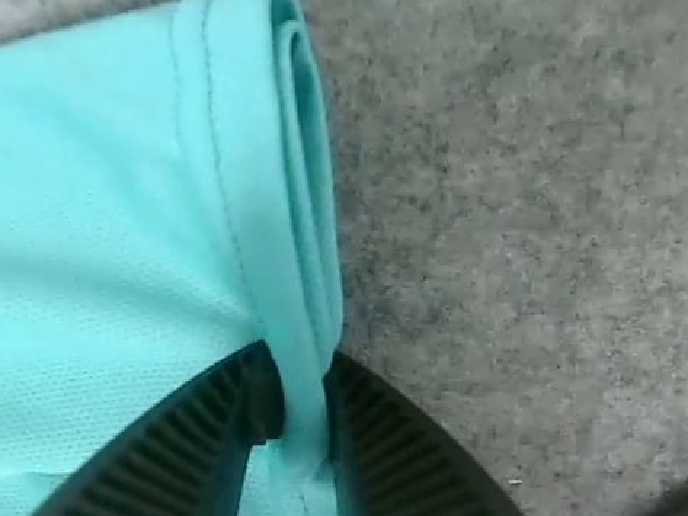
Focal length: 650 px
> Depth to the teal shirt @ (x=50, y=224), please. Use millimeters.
Estimated at 131 millimeters.
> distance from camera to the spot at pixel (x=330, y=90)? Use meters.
Roughly 0.142 meters.
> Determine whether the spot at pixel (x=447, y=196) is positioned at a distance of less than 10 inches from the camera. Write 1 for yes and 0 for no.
1
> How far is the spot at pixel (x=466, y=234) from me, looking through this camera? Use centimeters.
It's roughly 15.1 centimeters from the lens.
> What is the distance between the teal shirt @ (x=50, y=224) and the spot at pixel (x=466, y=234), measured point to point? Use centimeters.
It comes to 8.9 centimeters.
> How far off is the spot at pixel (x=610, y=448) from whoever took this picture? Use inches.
Depth: 6.5 inches.
